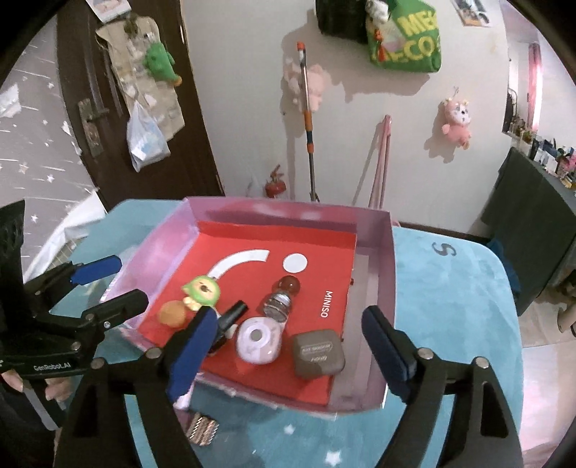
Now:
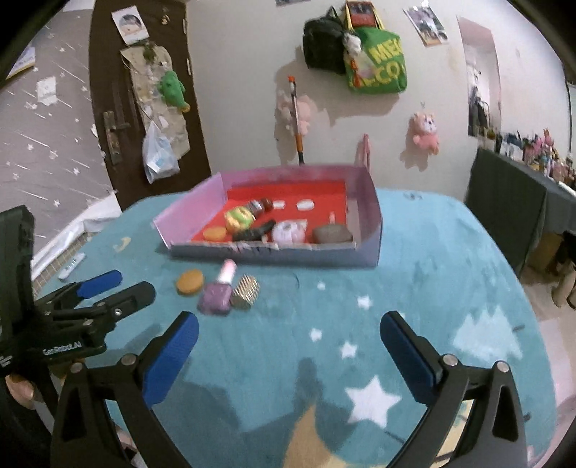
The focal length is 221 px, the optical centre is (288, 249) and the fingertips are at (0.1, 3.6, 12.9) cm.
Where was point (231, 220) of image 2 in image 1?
[188, 301]
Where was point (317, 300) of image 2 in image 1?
[280, 449]
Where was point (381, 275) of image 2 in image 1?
[365, 423]
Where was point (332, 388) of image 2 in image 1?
out of view
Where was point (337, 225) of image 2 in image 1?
[327, 335]
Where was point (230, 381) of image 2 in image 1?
out of view
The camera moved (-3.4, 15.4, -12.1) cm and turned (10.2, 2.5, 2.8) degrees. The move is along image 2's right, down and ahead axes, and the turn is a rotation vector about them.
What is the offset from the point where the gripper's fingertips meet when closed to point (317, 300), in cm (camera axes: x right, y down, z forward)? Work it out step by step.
In image 1: (280, 449)
Lens distortion: too large to triangulate
Estimated depth ≈ 22.9 cm
Right of the camera = (x - centre x) · depth / focal length = (317 - 288) · 22.9 / 221 = 3.0 cm
Down from the camera = (y - centre y) · depth / focal length = (300 - 249) · 22.9 / 221 = 5.3 cm
Offset = (right, down, depth) - fingertips = (3.0, 5.3, 22.9) - (0.1, 3.6, 12.9) = (2.9, 1.7, 10.0) cm
Is that point where the fingertips would close? no
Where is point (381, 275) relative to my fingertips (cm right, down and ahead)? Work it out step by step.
In image 1: (365, 423)
Lens distortion: too large to triangulate
Estimated depth ≈ 24.5 cm
Right of the camera ≈ 11.0 cm
Down from the camera ≈ 3.0 cm
Offset = (right, down, depth) - fingertips = (11.0, 3.0, 24.5) - (0.1, 3.6, 12.9) = (10.9, -0.6, 11.6) cm
Is that point where the fingertips would close? no
